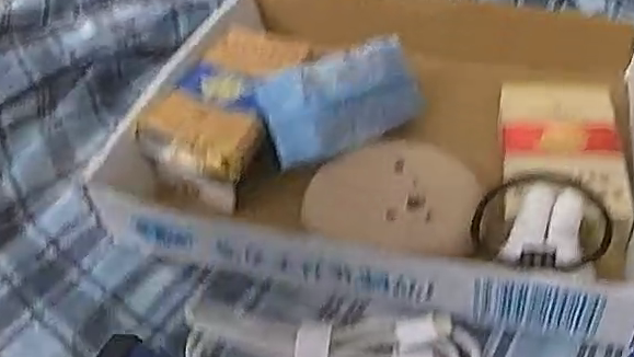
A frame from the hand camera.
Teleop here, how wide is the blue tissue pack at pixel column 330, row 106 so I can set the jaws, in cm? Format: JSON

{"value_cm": 4.5}

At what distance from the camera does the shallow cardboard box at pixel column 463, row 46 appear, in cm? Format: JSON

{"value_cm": 38.9}

